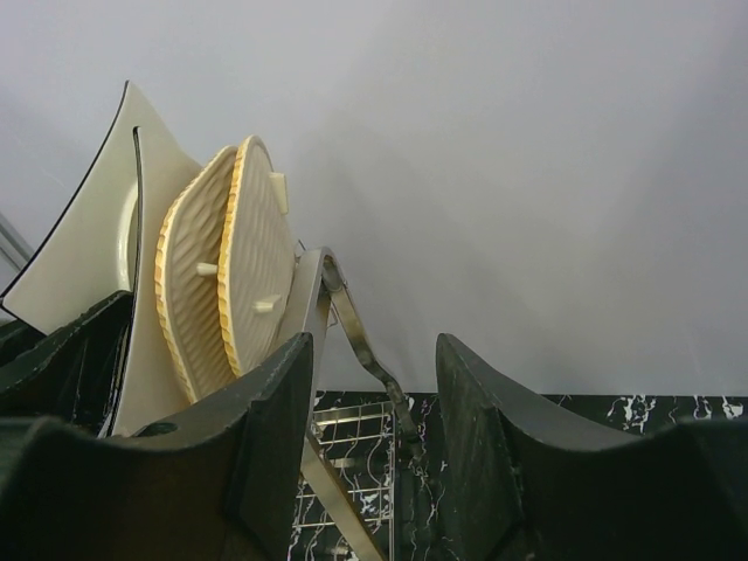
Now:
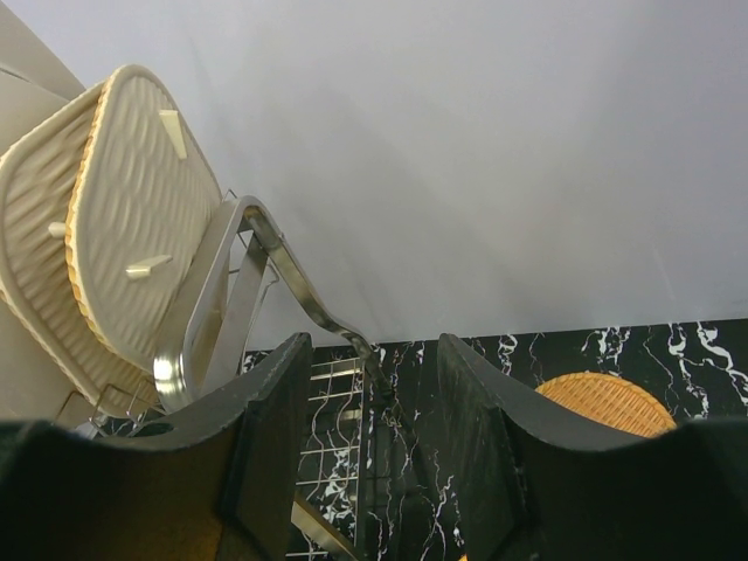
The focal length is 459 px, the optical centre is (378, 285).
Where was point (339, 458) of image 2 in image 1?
[365, 503]
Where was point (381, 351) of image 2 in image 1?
[410, 399]
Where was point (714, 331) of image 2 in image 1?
[740, 407]
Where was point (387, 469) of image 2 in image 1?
[413, 516]
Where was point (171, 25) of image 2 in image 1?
[269, 95]
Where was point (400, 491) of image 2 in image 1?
[425, 541]
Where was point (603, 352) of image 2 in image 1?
[629, 419]
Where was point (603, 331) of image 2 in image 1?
[629, 398]
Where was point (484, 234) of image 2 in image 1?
[523, 297]
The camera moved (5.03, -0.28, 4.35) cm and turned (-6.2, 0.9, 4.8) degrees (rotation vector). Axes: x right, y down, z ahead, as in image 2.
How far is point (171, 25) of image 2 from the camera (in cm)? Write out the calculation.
Same point in image 1: (269, 95)
Lens distortion: small
With the camera's turn undone = (269, 95) rotated by (6.2, -0.9, -4.8) degrees = (237, 44)
Parallax in x = 237 - 171 = 66 px
Pixels from centre = 237 - 378 = -141 px
Depth = (focal length * move right - pixels from centre * move ahead) / parallax = (459 * 5.03 - (-141) * 4.35) / 66 = (2308.77 - (-613.35)) / 66 = 2922.12 / 66 = 44.3 cm
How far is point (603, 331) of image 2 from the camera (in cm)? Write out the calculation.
Same point in image 1: (629, 398)
Lens distortion: small
With the camera's turn undone = (629, 398) rotated by (6.2, -0.9, -4.8) degrees = (622, 325)
Parallax in x = 622 - 603 = 19 px
Pixels from centre = 622 - 378 = 244 px
Depth = (focal length * move right - pixels from centre * move ahead) / parallax = (459 * 5.03 - 244 * 4.35) / 19 = (2308.77 - 1061.4) / 19 = 1247.37 / 19 = 65.7 cm
